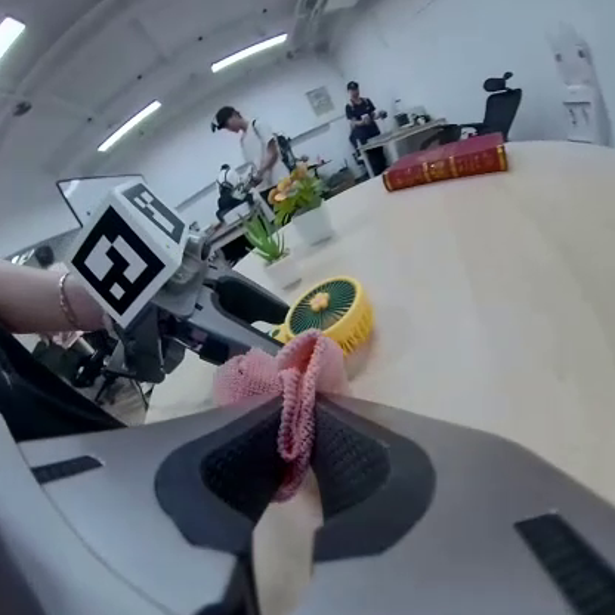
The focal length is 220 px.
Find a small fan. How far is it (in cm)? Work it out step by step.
Pixel: (336, 308)
Endpoints: (293, 304), (372, 321)
Apparent size = √((372 - 293)² + (321 - 304)²) = 81 px
Real size ≈ 7.5 cm
Depth = focal length × real size / apparent size = 220 × 7.5 / 81 = 20.4 cm
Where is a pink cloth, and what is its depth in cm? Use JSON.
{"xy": [306, 365], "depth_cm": 10.2}
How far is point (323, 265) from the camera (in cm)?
35.4
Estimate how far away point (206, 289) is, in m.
0.183
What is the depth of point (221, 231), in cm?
168.1
